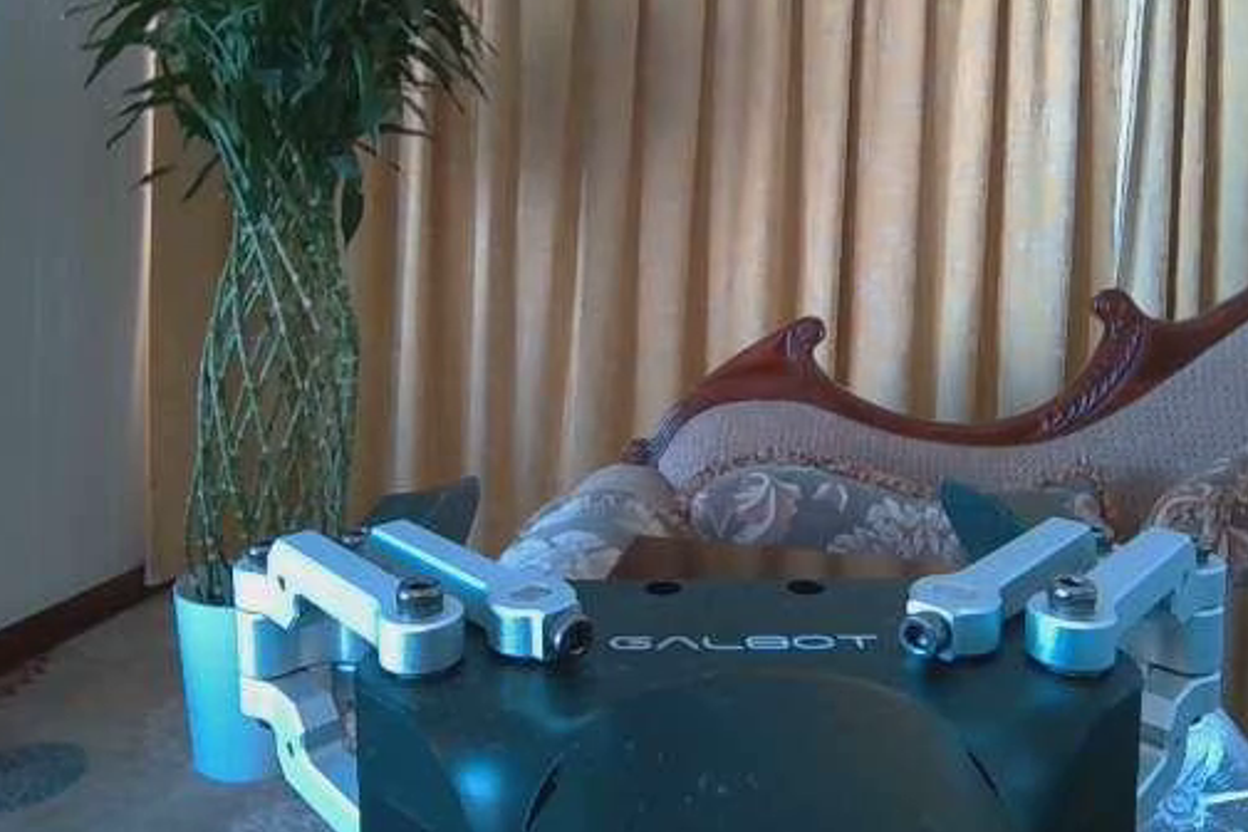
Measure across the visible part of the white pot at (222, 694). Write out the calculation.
Physical size ≈ 35.2 cm
Opposite edges: (208, 603), (236, 784)
Apparent size = √((236 - 208)² + (784 - 603)²) = 183 px
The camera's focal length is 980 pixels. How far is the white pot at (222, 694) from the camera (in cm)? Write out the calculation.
Depth = focal length × physical size / apparent size = 980 × 35.2 / 183 = 188.5 cm
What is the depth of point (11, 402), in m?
2.229
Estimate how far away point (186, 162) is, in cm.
259.9
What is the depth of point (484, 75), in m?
2.507
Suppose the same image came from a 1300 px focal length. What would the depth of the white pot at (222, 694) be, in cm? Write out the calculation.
Depth = focal length × physical size / apparent size = 1300 × 35.2 / 183 = 250.1 cm
